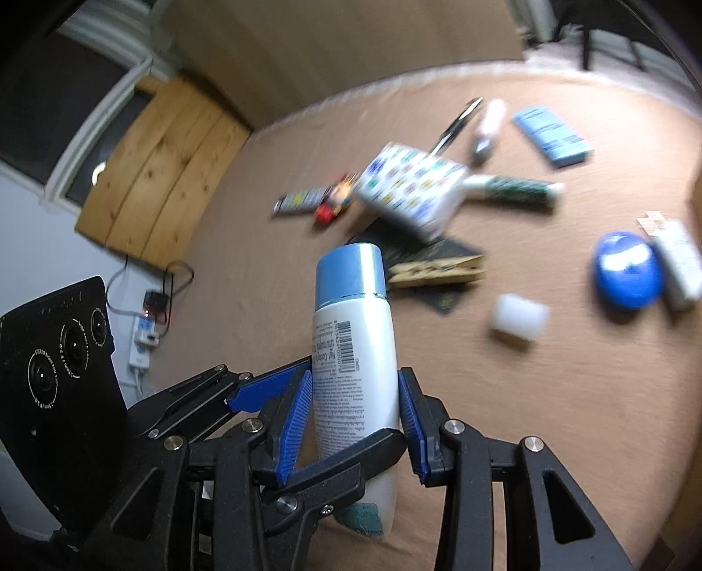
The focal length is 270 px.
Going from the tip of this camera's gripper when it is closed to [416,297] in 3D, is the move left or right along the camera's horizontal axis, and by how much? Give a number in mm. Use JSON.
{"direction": "right", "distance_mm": 43}

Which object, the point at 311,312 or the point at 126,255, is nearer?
the point at 311,312

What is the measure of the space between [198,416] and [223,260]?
0.940 feet

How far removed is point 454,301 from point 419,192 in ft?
0.255

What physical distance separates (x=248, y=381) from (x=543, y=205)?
227mm

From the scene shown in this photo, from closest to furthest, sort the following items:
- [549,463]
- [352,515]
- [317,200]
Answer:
[549,463], [352,515], [317,200]

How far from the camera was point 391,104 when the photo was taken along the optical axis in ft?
0.886

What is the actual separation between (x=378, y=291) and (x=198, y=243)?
0.446 meters

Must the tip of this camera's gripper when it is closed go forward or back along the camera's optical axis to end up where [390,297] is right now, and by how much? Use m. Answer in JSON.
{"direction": "forward", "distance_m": 0.065}

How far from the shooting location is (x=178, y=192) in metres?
0.452

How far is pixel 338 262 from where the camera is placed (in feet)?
0.467

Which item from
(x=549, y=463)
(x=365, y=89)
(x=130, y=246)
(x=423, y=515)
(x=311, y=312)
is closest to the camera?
(x=549, y=463)

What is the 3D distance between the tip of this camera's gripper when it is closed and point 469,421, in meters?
0.076

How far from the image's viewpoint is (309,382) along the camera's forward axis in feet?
0.405

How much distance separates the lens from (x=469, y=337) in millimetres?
155

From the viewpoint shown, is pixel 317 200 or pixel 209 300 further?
pixel 209 300

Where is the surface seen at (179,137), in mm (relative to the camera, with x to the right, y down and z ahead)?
(-378, -366, 421)

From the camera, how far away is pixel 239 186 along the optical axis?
0.424 m

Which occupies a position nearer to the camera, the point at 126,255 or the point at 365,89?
the point at 365,89

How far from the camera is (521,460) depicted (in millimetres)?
60

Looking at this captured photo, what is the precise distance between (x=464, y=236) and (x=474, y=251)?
0.050ft

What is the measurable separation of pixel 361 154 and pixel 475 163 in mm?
130

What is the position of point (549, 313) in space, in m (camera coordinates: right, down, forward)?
(0.118, 0.006, 0.130)

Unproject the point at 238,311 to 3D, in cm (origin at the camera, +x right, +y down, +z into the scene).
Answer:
(-13.2, 0.8, 29.7)

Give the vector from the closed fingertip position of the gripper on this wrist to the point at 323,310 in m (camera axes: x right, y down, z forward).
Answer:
(-0.015, -0.033, 0.006)

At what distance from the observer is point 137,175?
0.379m

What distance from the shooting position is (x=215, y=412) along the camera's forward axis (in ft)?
0.427
